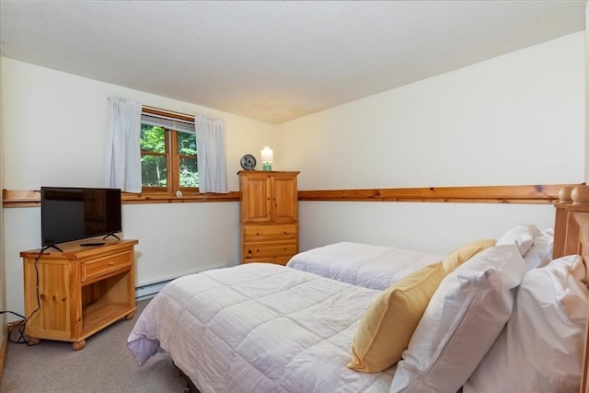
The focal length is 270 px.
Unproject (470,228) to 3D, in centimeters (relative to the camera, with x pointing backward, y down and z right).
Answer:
(-252, 30, 163)

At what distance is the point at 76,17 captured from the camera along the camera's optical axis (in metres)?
1.77

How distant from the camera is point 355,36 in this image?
2010 mm

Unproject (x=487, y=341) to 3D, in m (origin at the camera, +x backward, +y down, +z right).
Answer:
(-0.75, 0.40, 0.53)

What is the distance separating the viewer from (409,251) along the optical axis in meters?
2.55

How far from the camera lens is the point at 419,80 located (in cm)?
281

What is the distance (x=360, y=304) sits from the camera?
57.1 inches

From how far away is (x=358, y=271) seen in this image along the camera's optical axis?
2129 mm

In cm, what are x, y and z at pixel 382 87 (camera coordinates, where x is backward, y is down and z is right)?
(-300, -119, 96)

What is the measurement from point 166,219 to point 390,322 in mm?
2960

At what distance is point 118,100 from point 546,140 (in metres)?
3.90

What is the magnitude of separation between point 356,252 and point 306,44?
1.81 metres

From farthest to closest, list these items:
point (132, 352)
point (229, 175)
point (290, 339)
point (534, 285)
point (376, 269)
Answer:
point (229, 175) > point (376, 269) > point (132, 352) > point (290, 339) > point (534, 285)

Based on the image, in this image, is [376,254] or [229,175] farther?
[229,175]

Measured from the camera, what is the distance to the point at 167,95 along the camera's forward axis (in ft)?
10.3

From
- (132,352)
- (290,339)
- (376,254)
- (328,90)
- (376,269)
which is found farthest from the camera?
(328,90)

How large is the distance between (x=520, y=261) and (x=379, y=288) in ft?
3.63

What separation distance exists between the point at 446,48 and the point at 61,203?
3.30m

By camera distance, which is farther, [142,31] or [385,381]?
[142,31]

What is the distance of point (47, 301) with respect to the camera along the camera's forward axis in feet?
6.72

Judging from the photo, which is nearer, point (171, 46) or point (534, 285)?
point (534, 285)

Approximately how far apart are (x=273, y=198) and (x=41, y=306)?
236 cm

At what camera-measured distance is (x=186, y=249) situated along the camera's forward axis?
338cm
